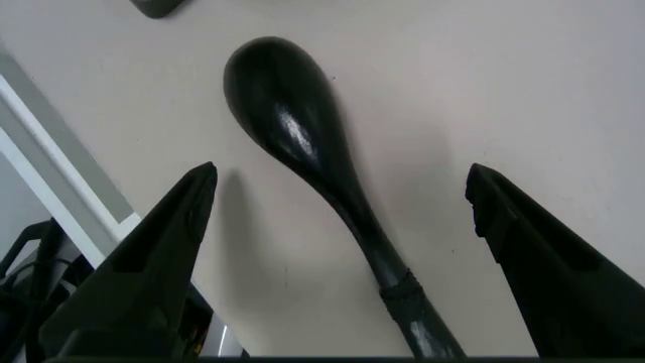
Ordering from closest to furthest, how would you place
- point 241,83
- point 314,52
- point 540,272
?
point 540,272 → point 241,83 → point 314,52

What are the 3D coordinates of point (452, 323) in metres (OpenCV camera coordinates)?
(0.058, 0.062, 0.143)

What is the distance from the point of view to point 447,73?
0.486ft

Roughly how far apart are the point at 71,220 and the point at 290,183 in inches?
10.70

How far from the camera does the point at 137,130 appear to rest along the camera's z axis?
13.9 centimetres

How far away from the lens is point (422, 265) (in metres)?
0.143

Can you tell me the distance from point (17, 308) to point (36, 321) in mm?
50

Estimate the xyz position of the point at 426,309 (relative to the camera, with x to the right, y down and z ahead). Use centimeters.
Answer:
(4.3, 5.1, 12.9)

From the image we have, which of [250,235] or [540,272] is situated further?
[250,235]

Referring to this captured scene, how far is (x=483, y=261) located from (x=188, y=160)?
0.136 metres

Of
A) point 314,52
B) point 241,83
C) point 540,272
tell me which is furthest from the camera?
point 314,52

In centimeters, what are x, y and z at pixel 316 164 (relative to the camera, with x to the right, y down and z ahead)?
(-0.1, -0.6, 11.7)

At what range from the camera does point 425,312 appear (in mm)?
129

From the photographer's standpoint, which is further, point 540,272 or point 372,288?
point 372,288

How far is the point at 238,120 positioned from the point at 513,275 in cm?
10.5

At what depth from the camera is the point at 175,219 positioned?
90mm

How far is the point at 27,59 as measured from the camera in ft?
0.456

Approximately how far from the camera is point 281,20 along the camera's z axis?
0.145 meters

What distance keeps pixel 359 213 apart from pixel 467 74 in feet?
0.282

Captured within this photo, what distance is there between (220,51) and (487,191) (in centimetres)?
12.0

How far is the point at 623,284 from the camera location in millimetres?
67

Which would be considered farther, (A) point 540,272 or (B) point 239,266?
(B) point 239,266

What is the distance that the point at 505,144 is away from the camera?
0.486 ft
